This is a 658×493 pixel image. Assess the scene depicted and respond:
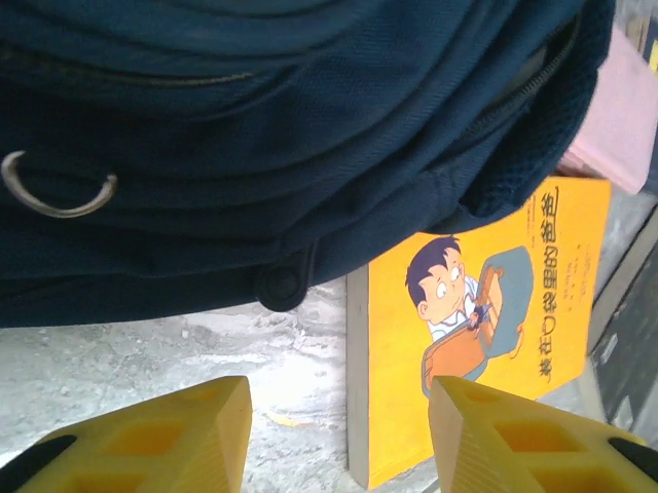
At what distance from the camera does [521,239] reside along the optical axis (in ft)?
0.748

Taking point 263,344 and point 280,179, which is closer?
point 280,179

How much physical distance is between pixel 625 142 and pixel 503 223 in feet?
0.438

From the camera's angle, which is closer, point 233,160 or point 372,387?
point 233,160

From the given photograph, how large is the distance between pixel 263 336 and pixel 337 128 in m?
0.097

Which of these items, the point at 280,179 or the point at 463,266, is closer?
the point at 280,179

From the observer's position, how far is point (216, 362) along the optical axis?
147mm

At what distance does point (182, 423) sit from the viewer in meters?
0.071

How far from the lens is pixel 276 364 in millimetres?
161

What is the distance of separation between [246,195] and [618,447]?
0.254 feet

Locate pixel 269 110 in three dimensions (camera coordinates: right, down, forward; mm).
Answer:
(-11, -27, 79)

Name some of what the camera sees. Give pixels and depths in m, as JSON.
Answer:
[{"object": "orange book", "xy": [483, 329], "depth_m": 0.215}]

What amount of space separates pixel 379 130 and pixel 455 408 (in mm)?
61

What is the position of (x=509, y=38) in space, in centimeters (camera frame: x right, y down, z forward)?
(4.6, -5.2, 10.0)

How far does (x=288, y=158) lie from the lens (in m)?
0.084

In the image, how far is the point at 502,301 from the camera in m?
0.223

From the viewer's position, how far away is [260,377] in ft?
0.518

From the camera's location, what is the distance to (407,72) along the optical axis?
8.9cm
